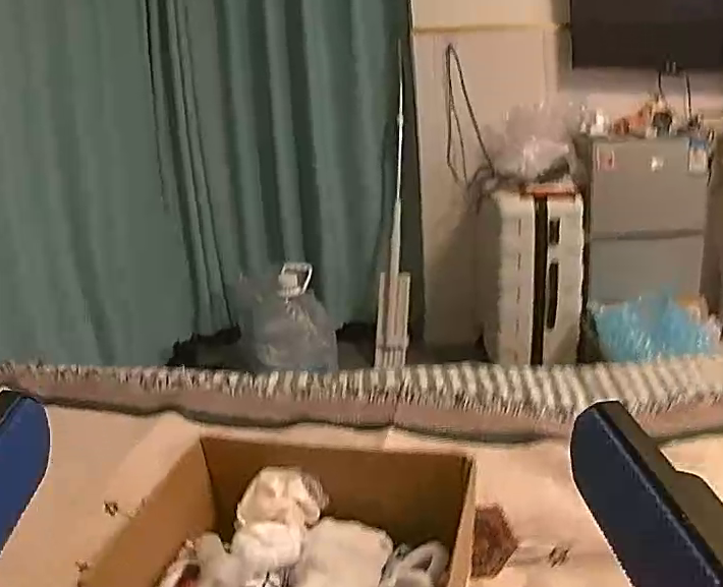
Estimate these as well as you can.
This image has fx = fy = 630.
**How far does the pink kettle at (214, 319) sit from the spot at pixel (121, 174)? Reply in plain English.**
I don't see a pink kettle.

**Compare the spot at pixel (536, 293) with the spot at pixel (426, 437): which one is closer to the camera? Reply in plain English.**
Between the spot at pixel (536, 293) and the spot at pixel (426, 437), the one that comes first in depth is the spot at pixel (426, 437).

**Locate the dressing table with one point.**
There isn't a dressing table in this view.

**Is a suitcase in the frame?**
yes

